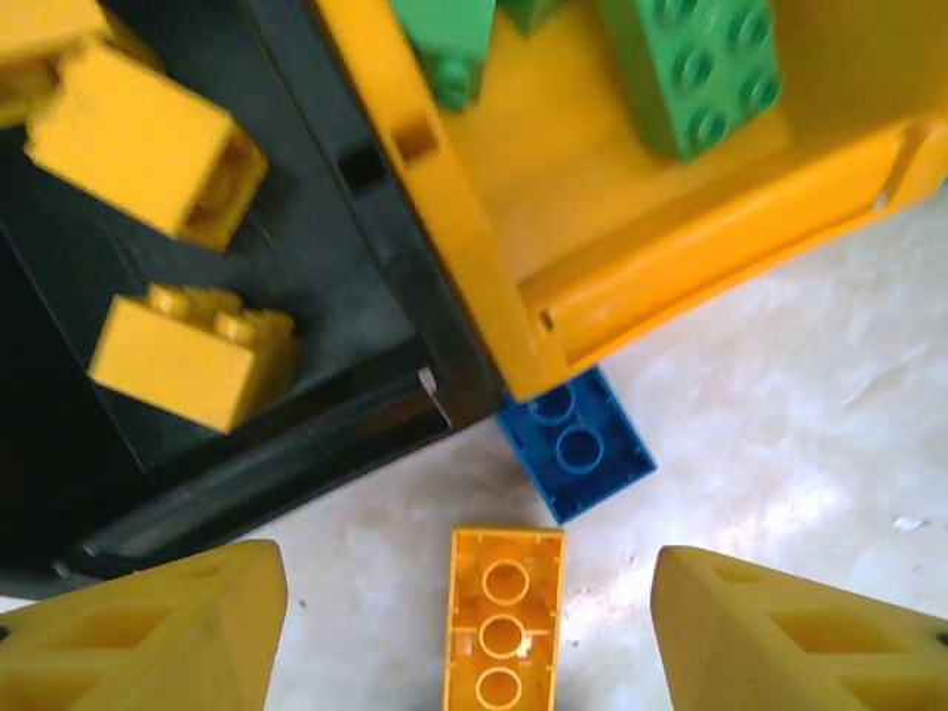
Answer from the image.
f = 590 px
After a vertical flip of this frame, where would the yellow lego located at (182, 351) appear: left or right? left
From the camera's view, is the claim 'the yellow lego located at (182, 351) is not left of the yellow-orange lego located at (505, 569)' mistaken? yes
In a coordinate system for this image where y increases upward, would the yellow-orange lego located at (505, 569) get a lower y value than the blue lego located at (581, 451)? yes
